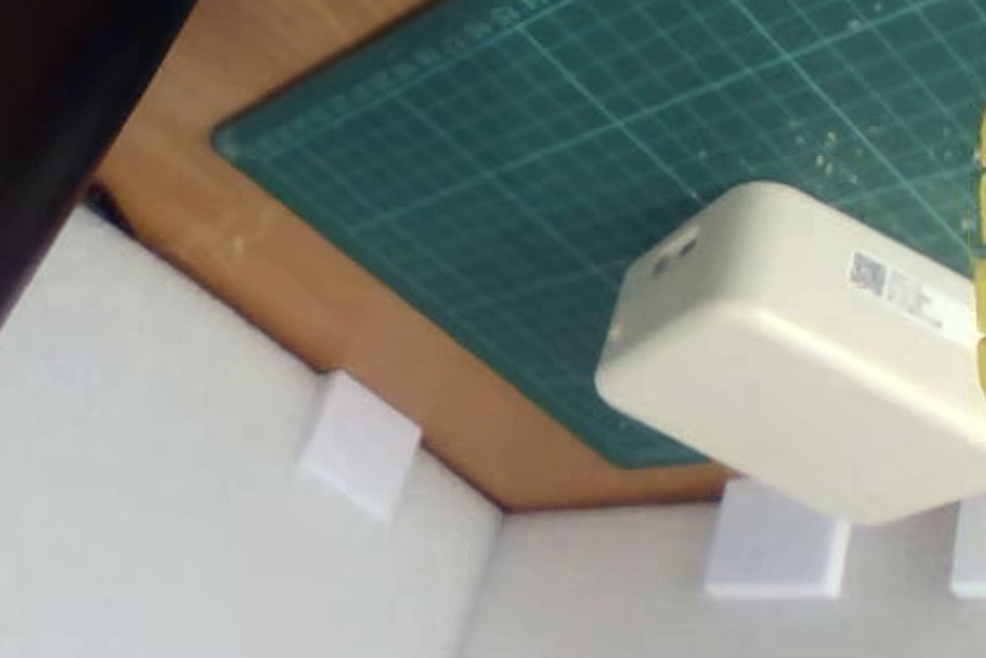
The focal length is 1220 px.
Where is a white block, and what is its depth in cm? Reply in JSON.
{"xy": [775, 558], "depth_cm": 61.7}
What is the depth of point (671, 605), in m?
0.668
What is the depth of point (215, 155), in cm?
60.0
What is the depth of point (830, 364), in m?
0.437
